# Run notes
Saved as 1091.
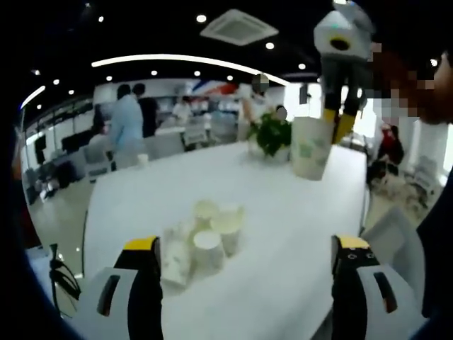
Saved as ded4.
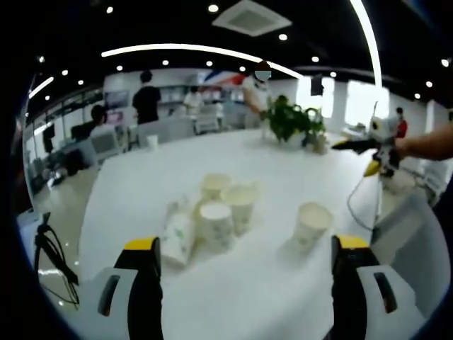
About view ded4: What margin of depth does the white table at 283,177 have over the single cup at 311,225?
~33.2 cm
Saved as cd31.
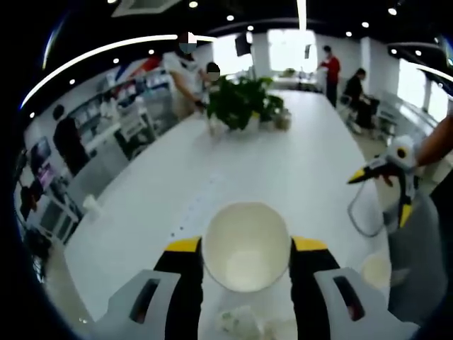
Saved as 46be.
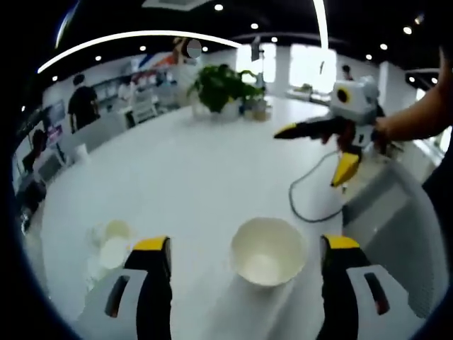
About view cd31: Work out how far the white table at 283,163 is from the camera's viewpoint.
~56.1 cm
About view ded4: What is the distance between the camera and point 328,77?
~403.7 cm
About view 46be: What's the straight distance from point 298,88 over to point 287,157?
~415.0 cm
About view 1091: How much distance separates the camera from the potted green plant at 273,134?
~83.2 cm
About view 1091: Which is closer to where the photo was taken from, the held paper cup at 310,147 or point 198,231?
the held paper cup at 310,147
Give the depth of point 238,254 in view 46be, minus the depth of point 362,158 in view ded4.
-74.8 cm
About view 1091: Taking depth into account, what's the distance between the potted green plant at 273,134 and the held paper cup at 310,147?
~67.6 cm
